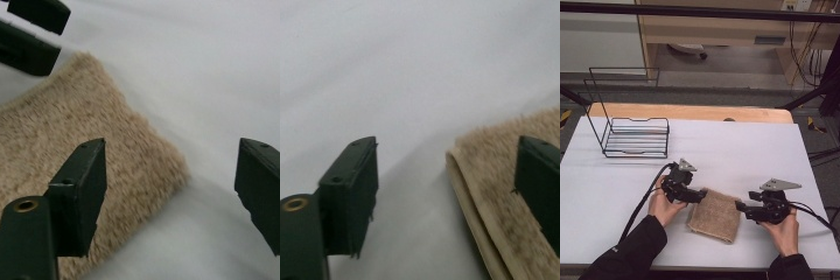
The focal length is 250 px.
Input: Next: depth of the towel near [48, 145] minus depth of the point at [148, 154].
A. 0.5 inches B. 1.0 inches C. 2.2 inches D. 0.2 inches
Output: B. 1.0 inches
Input: Next: depth of the point at [181, 188] minus depth of the point at [244, 241].
Output: 0.8 inches
Input: Next: depth of the point at [54, 15] minus depth of the point at [205, 194].
A. 4.8 inches B. 2.8 inches C. 8.3 inches
Output: B. 2.8 inches
Input: Next: depth of the point at [176, 161] minus depth of the point at [239, 253].
Output: 1.1 inches
Input: how far the point at [176, 161] from the towel near [48, 145]
A. 2.1 inches B. 3.5 inches
Output: B. 3.5 inches
Input: Based on this photo, what's the distance between the point at [205, 194] and the point at [148, 154]?
A. 1.0 inches B. 1.6 inches
Output: B. 1.6 inches
Input: How far apart, point to point, are the point at [54, 15] and the point at [244, 241]?
A. 2.6 inches B. 4.7 inches C. 8.2 inches
Output: C. 8.2 inches
